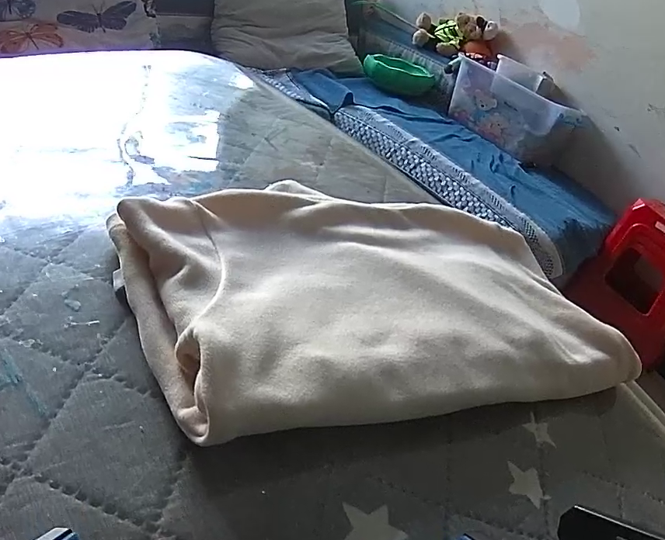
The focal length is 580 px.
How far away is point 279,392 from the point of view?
0.202 meters

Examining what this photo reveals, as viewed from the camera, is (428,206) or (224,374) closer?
(224,374)

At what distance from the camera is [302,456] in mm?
214

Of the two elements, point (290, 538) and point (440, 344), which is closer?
point (290, 538)

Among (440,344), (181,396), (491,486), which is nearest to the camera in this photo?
(181,396)

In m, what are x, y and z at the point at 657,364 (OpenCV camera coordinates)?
(1.155, 0.270, 1.791)

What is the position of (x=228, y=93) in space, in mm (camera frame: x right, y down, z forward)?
(-99, -183, 562)

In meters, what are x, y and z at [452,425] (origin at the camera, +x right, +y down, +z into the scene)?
(0.057, 0.070, 0.258)

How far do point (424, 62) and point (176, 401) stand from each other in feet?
7.368

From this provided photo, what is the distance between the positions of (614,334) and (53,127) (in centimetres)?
41.6

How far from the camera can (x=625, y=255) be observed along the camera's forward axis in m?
1.662

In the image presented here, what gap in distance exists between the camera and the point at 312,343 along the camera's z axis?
23.2 centimetres

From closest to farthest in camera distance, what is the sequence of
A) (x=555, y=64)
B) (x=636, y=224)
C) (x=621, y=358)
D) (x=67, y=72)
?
(x=621, y=358)
(x=67, y=72)
(x=636, y=224)
(x=555, y=64)

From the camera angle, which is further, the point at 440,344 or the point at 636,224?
the point at 636,224

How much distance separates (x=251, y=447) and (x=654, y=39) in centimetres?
210.9

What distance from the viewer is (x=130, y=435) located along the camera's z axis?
19.6 cm

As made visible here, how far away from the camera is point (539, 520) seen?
0.226m

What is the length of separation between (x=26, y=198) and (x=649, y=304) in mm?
1776

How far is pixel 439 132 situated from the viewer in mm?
1861

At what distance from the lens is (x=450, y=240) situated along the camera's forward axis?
14.67 inches

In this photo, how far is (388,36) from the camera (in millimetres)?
2375

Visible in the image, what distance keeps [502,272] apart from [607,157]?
6.114ft

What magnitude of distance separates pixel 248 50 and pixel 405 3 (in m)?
0.923
